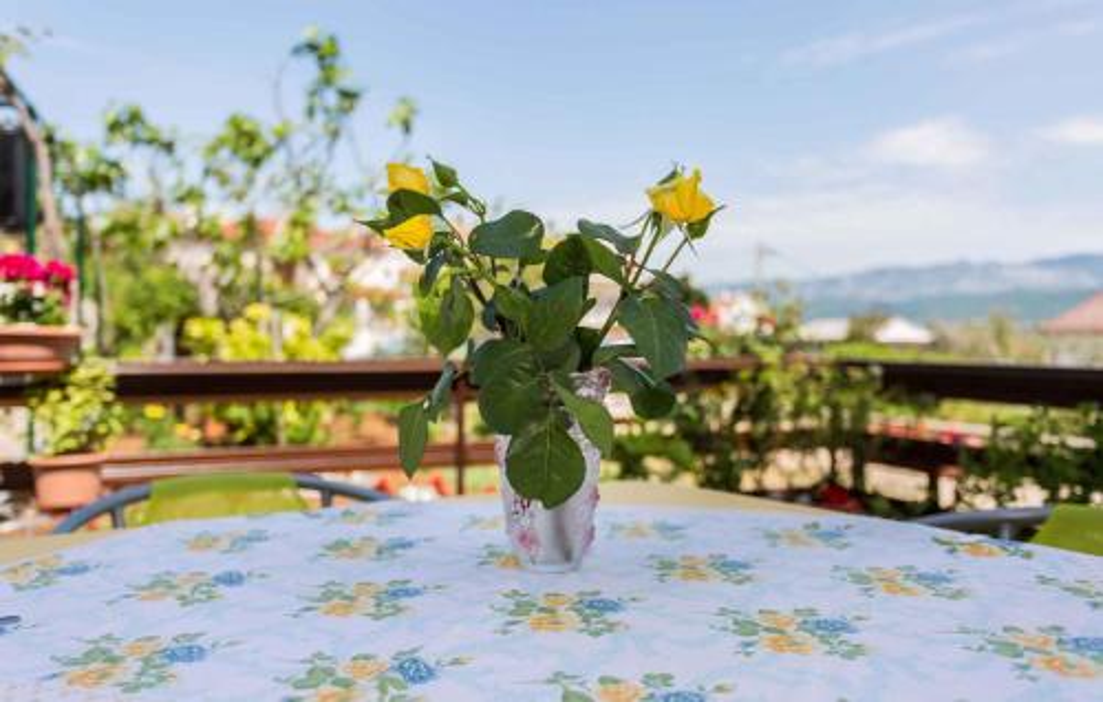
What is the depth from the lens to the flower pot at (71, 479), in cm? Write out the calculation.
Edge pixels: (33, 483), (102, 483)
True size across the line of sight ≈ 21.7 cm
Apparent size = 102 - 33 = 69 px
Focal length ≈ 1010 px
Distance from the camera = focal length * true size / apparent size = 1010 * 21.7 / 69 = 317.6 cm
